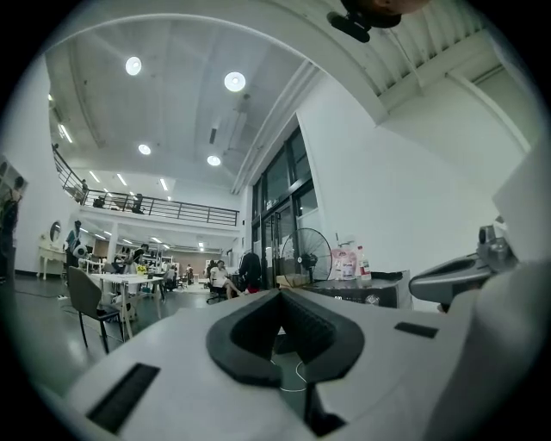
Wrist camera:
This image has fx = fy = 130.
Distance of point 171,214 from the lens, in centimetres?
Approximately 399.6 cm
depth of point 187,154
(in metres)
Approximately 3.909 m
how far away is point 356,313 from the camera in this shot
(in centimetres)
Approximately 5.7 cm
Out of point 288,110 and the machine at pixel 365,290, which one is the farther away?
Point 288,110
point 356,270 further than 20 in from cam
Yes
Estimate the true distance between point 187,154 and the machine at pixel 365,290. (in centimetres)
Approximately 579.5 cm
